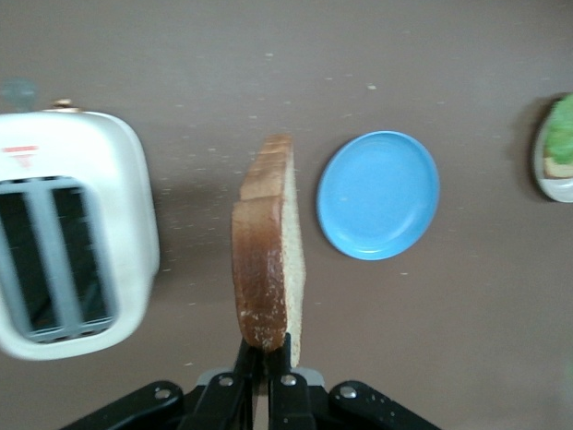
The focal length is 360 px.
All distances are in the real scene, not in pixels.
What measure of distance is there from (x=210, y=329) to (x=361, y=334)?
0.848 ft

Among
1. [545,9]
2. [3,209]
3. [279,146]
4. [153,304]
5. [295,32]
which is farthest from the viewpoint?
[545,9]

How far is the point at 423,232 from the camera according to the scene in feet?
1.976

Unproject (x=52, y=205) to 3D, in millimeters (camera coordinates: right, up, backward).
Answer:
(-198, 8, -300)

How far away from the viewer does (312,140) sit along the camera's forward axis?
51.0cm

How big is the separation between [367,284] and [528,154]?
367 millimetres

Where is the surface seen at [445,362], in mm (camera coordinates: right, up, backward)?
(309, -287, -688)

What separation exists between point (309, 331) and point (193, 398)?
0.493m

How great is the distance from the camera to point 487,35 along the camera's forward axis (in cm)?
54.6

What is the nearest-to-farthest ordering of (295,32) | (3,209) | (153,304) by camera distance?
(3,209), (295,32), (153,304)

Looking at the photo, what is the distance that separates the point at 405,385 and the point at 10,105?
751mm

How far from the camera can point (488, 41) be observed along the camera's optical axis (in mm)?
549

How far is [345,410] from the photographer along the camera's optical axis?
0.332 feet

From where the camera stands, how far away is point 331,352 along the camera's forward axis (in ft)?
1.998

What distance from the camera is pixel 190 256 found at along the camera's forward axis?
1.649ft

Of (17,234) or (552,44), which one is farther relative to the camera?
(552,44)

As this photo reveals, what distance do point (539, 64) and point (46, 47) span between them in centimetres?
71.2

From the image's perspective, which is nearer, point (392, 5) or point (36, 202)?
point (36, 202)

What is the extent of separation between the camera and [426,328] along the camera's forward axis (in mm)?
655

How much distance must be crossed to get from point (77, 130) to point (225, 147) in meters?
0.211

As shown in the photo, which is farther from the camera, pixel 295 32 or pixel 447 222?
pixel 447 222

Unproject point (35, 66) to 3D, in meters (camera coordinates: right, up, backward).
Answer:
(-0.283, 0.167, -0.402)

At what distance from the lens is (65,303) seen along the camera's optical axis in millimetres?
320
